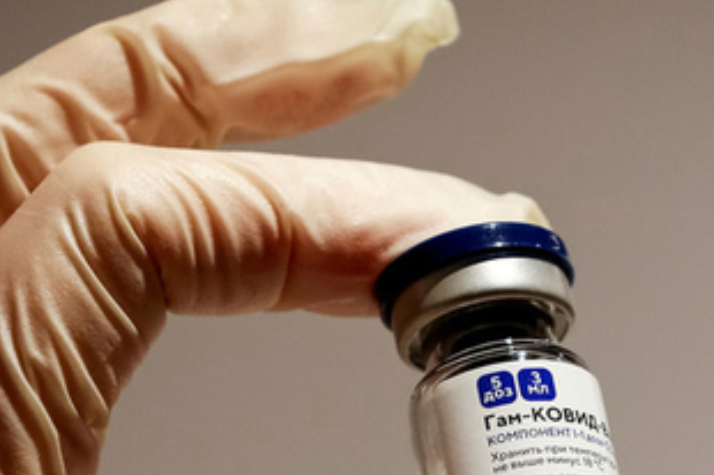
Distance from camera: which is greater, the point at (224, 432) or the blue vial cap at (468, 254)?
the point at (224, 432)
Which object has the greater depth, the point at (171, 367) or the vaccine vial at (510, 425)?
the point at (171, 367)
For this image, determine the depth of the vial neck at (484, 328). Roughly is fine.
~21 cm
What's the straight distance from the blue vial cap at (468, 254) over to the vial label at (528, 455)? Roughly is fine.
~3 cm
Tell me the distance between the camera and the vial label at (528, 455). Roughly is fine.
~20 cm
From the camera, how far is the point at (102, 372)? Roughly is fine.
~22 cm
